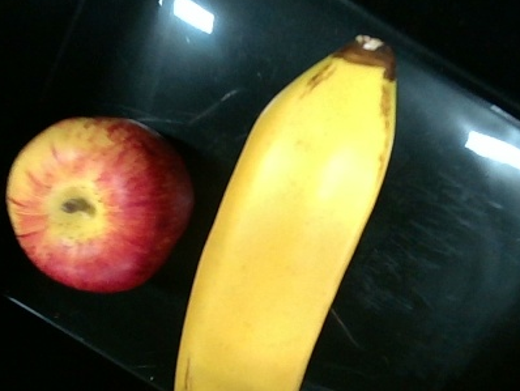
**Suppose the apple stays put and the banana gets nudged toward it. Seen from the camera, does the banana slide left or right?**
Left

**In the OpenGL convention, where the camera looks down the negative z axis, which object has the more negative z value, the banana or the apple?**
The apple

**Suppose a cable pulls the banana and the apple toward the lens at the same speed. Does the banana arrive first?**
Yes

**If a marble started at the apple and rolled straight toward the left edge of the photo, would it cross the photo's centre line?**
No

